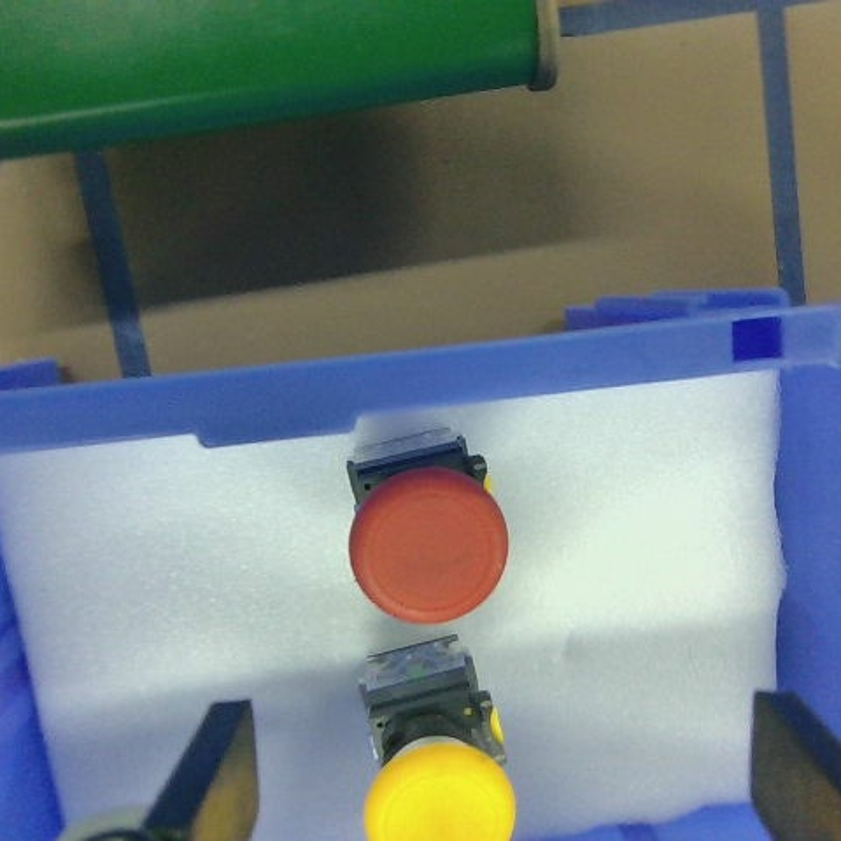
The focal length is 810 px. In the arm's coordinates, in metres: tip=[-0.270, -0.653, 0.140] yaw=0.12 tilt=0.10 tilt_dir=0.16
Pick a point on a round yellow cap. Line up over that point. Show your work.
Round yellow cap: pixel (444, 789)
Where the gripper would land: (432, 537)
Gap right in the image ~ -0.007 m
Gap up in the image ~ -0.036 m
Image right, in the arm's axes = (cos(yaw), sin(yaw)) = (cos(0.12), sin(0.12)) = (0.993, 0.120)
Image up, in the arm's axes = (-sin(yaw), cos(yaw)) = (-0.120, 0.993)
Move = gap right * image right + gap up * image up = -0.007 * (0.993, 0.120) + (-0.036) * (-0.120, 0.993) = (-0.003, -0.037) m
Goal = tip + move = (-0.270, -0.653) + (-0.003, -0.037) = (-0.273, -0.690) m
Length of the move = sqrt((-0.003)**2 + (-0.037)**2) = 0.037 m
Lined up before moving (within 0.02 m)? 0.037 >= 0.02, so no
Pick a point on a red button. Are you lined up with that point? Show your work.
Red button: pixel (428, 538)
Where the gripper would land: (432, 537)
Gap right in the image ~ -0.010 m
Gap up in the image ~ 0.026 m
Image right, in the arm's axes = (cos(yaw), sin(yaw)) = (cos(0.12), sin(0.12)) = (0.993, 0.120)
Image up, in the arm's axes = (-sin(yaw), cos(yaw)) = (-0.120, 0.993)
Move = gap right * image right + gap up * image up = -0.010 * (0.993, 0.120) + 0.026 * (-0.120, 0.993) = (-0.013, 0.025) m
Goal = tip + move = (-0.270, -0.653) + (-0.013, 0.025) = (-0.283, -0.628) m
Length of the move = sqrt((-0.013)**2 + 0.025**2) = 0.028 m
Lined up (within 0.02 m)? 0.028 >= 0.02, so no
